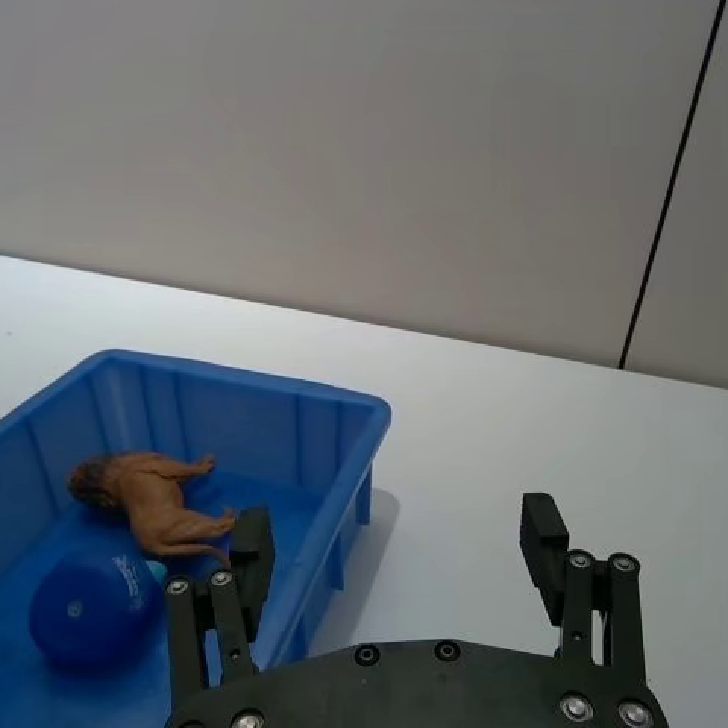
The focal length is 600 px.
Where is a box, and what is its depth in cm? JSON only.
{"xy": [346, 410], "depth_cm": 31.4}
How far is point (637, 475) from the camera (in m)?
0.385
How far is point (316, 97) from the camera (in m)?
0.481
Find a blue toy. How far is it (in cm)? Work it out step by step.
Pixel: (85, 605)
Edges: (52, 570), (131, 642)
Apparent size = √((131 - 52)² + (642 - 570)²) = 107 px
Physical size ≈ 4.4 cm
Distance from the camera = focal length × physical size / apparent size = 600 × 4.4 / 107 = 24.7 cm
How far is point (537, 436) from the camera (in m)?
0.415
